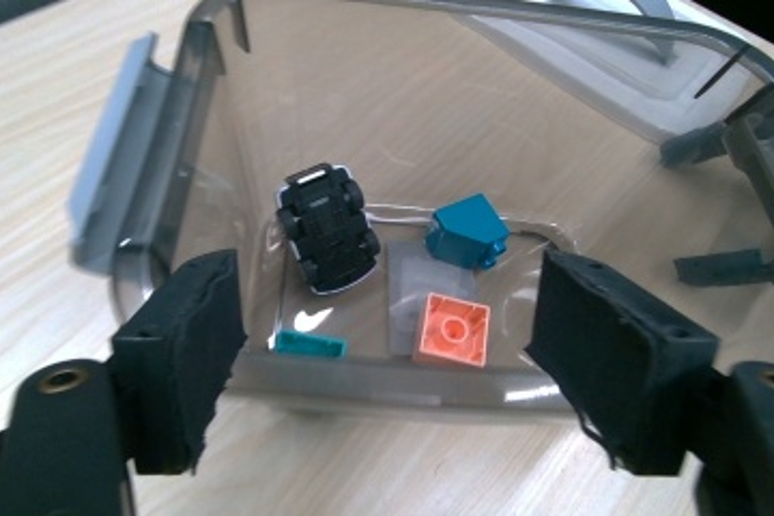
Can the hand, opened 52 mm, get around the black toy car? Yes
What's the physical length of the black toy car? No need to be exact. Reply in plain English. It's about 65 mm long.
